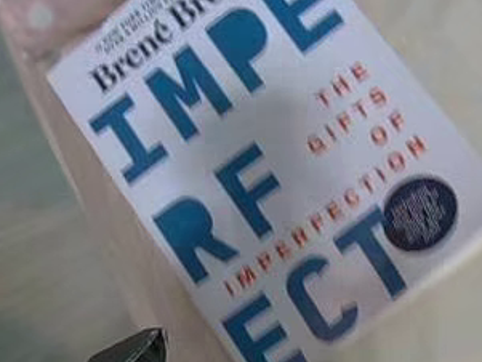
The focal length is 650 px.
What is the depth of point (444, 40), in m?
0.282
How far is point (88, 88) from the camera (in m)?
0.282
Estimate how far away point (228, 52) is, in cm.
27.4
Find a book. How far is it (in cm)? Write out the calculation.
Pixel: (284, 159)
Edges: (148, 230), (392, 51)
Size in pixels = √((392 − 148)² + (230 − 51)²) = 303 px
Actual size ≈ 12.8 cm
Distance = focal length × actual size / size in pixels = 650 × 12.8 / 303 = 27.5 cm
